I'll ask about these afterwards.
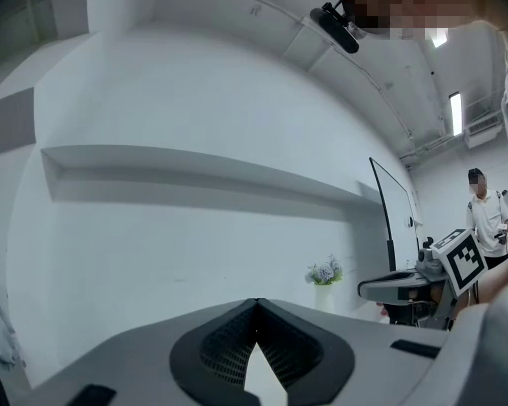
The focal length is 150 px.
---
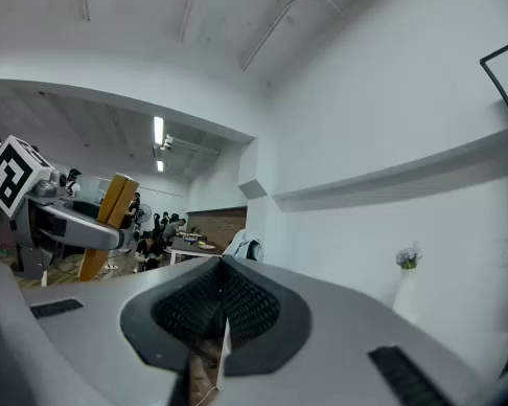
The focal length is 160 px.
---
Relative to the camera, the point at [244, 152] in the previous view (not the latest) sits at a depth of 62cm.
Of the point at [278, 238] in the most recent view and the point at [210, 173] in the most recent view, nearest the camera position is the point at [278, 238] in the most recent view.
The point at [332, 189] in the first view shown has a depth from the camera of 89cm.
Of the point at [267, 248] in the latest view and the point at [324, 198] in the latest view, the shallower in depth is the point at [324, 198] in the latest view.
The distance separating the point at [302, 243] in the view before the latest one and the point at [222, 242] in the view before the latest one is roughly 45cm.
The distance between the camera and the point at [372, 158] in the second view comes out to 82cm.
